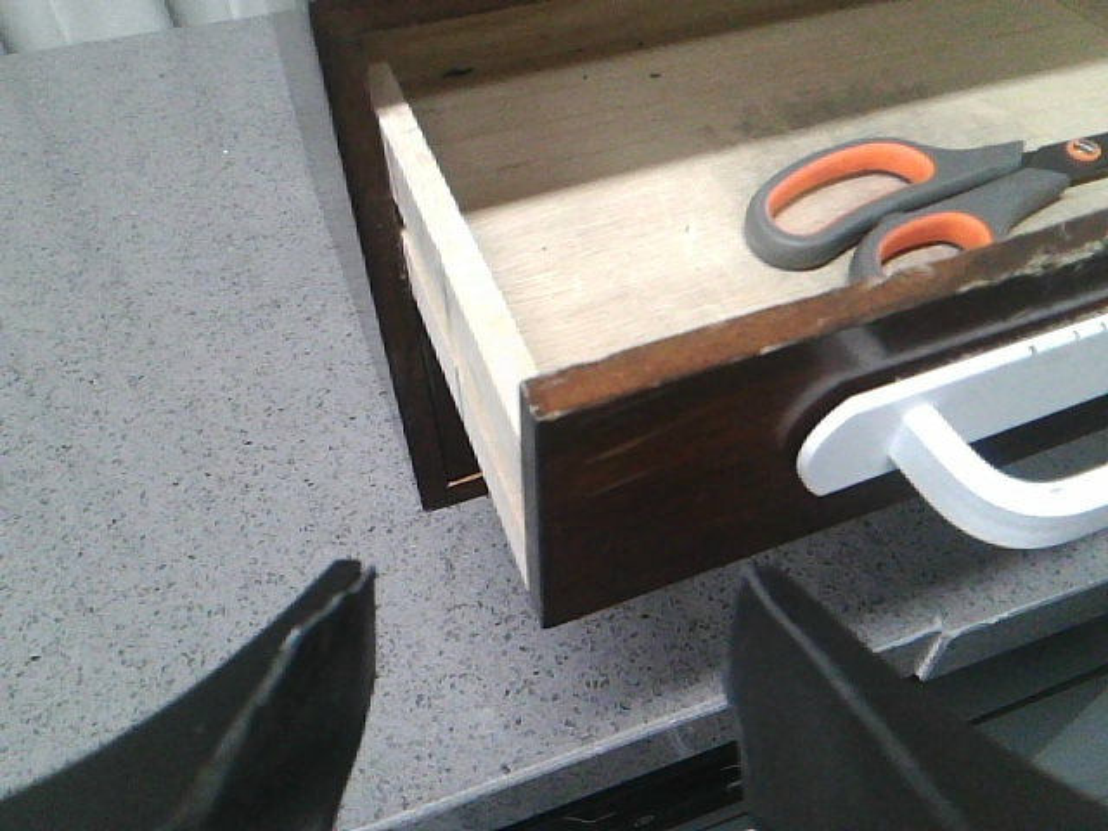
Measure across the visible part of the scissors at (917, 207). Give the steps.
Real span ≈ 9.4 cm
Endpoints: (748, 211), (1045, 204)
Span in the image = √((1045 − 748)² + (211 − 204)²) = 297 px
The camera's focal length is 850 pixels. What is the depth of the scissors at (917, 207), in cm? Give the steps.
Depth = focal length × real span ÷ span in the image = 850 × 9.4 ÷ 297 = 26.9 cm
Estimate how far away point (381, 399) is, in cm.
39.8
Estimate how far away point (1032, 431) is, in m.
0.197
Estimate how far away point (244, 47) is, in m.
0.643
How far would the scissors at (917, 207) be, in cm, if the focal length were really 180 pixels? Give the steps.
Depth = focal length × real span ÷ span in the image = 180 × 9.4 ÷ 297 = 5.7 cm
